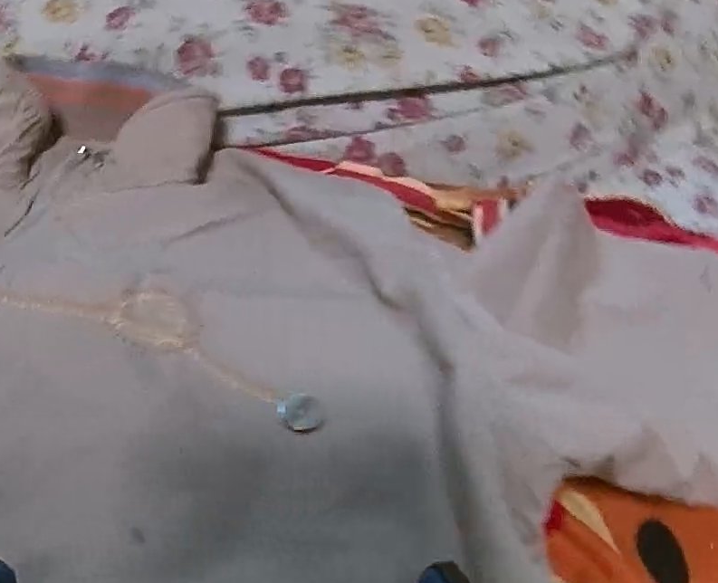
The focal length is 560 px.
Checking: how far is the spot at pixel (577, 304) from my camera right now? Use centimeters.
27.3cm
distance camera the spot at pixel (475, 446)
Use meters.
0.156m
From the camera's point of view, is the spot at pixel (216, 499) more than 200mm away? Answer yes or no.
No
